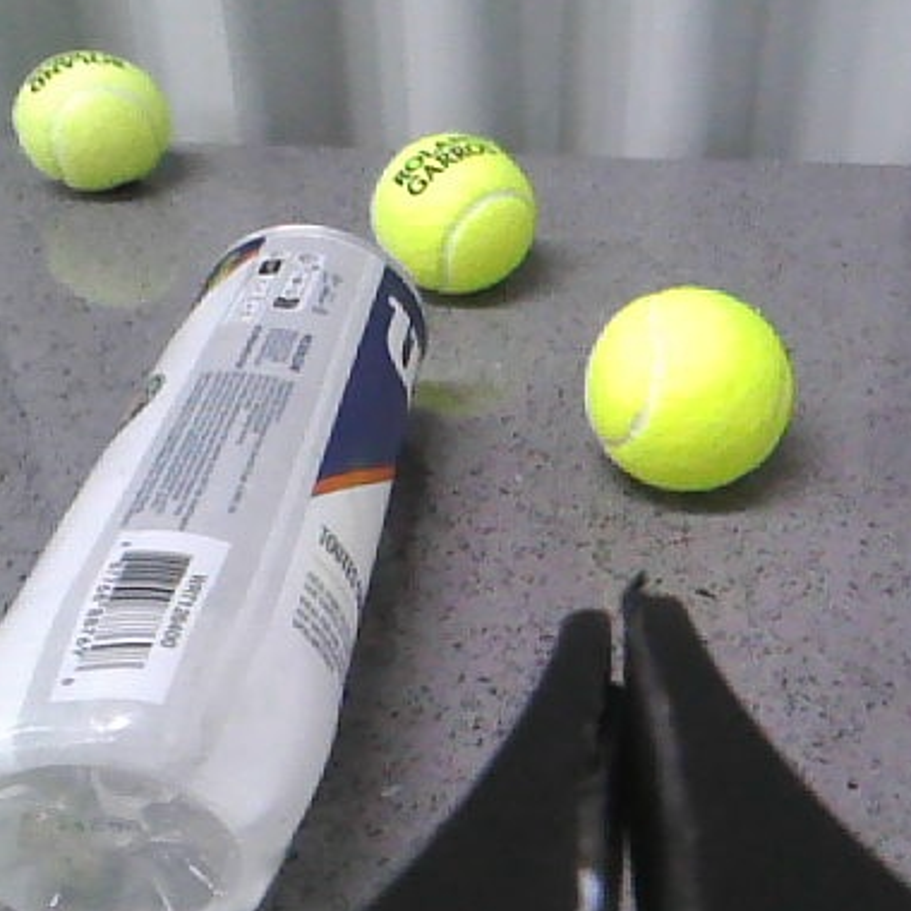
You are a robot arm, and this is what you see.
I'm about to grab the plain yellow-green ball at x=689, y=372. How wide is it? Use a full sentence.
To fit around the plain yellow-green ball at x=689, y=372, the fingers should spread 0.065 m.
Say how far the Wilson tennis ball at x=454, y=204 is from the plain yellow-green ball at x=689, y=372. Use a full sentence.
The direct distance between the Wilson tennis ball at x=454, y=204 and the plain yellow-green ball at x=689, y=372 works out to 0.153 m.
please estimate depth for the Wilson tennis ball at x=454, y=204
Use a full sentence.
The range from the camera to the Wilson tennis ball at x=454, y=204 is 0.465 m.
